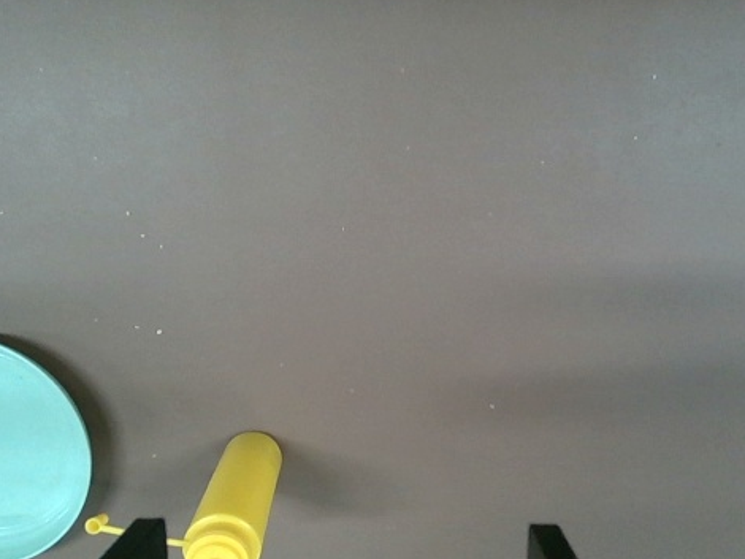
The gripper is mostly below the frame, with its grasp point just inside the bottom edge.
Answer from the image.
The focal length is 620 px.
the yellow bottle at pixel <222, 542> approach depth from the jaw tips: 19.1 cm
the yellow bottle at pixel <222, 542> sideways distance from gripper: 9.0 cm to the left
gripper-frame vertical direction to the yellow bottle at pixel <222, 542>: down
